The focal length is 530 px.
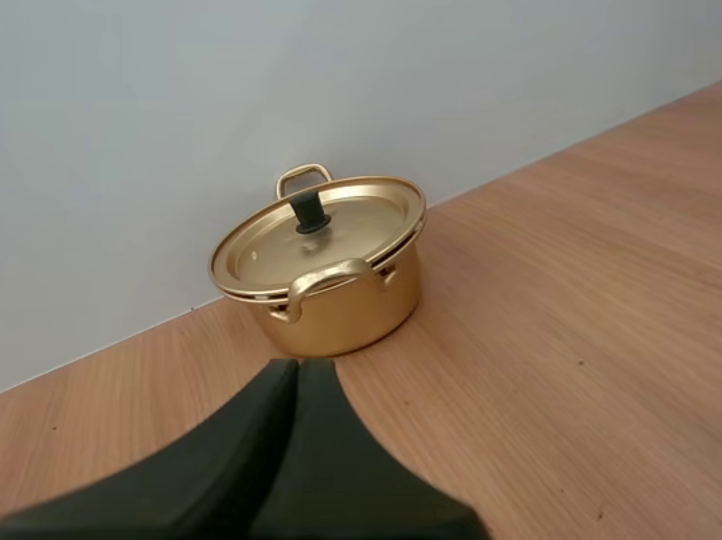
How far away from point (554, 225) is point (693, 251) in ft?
0.359

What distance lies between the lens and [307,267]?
35.0 centimetres

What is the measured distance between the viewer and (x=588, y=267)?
38.4 cm

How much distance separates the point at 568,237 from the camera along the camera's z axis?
0.427 meters

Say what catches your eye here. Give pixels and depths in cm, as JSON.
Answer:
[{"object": "pot", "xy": [328, 301], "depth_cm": 33.3}]

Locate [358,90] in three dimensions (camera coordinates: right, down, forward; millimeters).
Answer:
(-2, -164, 472)

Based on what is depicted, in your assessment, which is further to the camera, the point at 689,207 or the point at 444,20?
the point at 444,20

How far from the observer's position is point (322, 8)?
1.415ft

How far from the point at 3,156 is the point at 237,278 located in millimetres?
210

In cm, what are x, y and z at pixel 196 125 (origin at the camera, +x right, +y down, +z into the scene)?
(-13.9, -12.3, 43.7)

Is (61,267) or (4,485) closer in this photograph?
(4,485)

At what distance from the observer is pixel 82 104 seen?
40.0 cm

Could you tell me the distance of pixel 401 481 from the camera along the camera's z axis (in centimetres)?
6.5

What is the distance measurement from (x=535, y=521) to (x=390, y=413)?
105mm

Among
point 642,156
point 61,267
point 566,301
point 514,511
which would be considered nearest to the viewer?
point 514,511

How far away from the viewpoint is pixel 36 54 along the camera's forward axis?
0.376 metres

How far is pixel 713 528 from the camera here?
0.706 feet

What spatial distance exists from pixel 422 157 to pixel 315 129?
0.380ft
